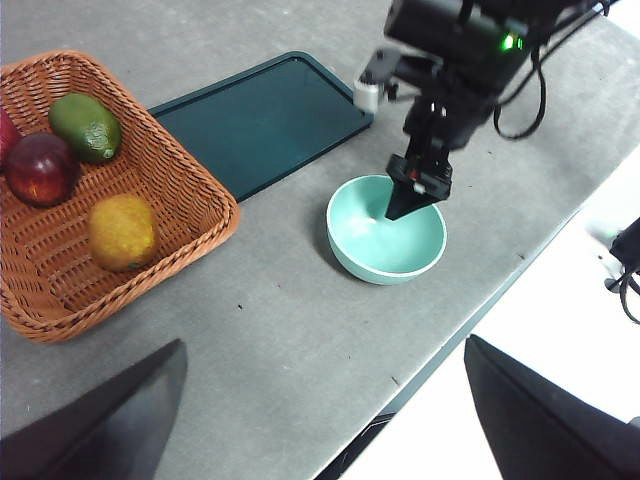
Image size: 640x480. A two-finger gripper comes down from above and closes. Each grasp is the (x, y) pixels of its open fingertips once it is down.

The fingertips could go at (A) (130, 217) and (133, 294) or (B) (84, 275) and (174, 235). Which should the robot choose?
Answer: B

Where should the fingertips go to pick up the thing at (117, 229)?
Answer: [[77, 253], [170, 226]]

